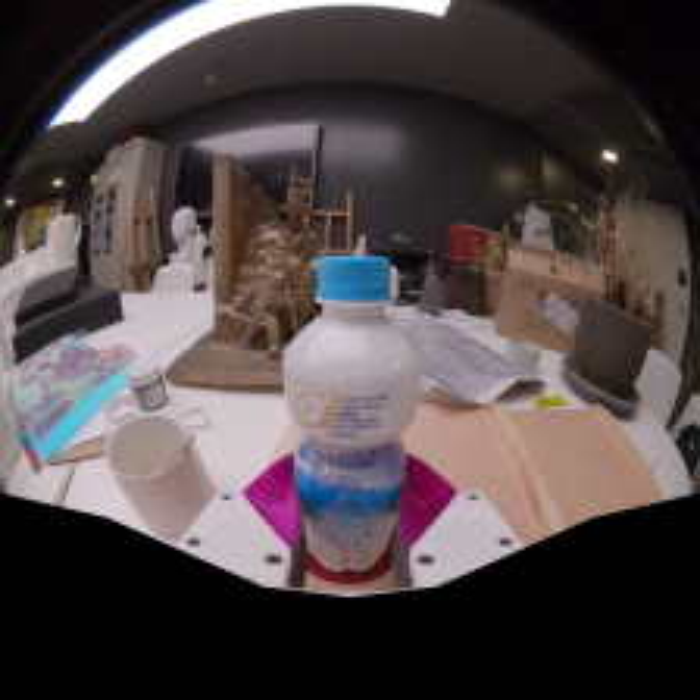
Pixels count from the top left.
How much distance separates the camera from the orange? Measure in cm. No orange in view.
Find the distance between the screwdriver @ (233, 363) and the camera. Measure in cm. Screwdriver not found.
Give a pixel on a pale table, and its distance along the optical axis in cm. (245, 429), 30.6cm
How much distance separates the camera from the small dark-capped jar? Measure in cm. 29.1cm.
Where in the image can you see the wooden model? (264, 289)
